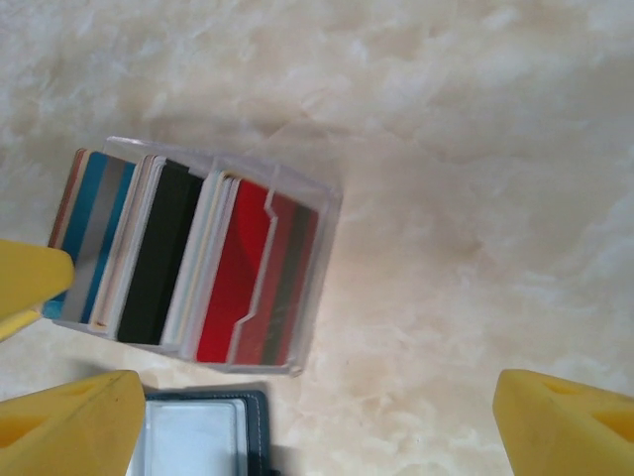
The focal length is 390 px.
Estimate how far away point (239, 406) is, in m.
0.211
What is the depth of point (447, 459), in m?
0.179
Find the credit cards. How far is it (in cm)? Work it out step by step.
Location: (238, 278)
Opposite edges: (51, 234), (309, 280)
Apparent span = sqrt((309 - 51)^2 + (280 - 234)^2) = 262 px
Actual span ≈ 12.6 cm
Depth = focal length * actual span / apparent span = 390 * 12.6 / 262 = 18.8 cm
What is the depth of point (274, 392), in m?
0.215
